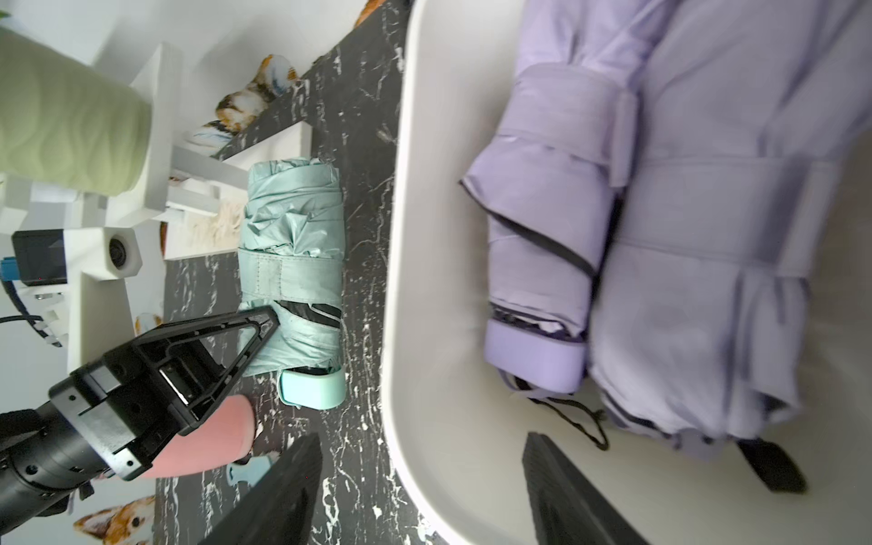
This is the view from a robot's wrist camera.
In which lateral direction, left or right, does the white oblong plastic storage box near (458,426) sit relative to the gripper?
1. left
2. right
2. right
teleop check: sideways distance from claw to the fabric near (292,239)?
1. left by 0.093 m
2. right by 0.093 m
1. left by 0.093 m
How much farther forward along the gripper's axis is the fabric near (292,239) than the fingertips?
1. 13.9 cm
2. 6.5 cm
1. 13.9 cm
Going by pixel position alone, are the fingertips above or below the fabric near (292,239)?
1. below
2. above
1. below
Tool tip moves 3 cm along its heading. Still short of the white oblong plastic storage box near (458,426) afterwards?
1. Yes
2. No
1. Yes
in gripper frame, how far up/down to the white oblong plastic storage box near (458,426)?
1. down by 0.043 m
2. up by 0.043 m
1. down by 0.043 m
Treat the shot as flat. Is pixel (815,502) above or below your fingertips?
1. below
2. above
1. below
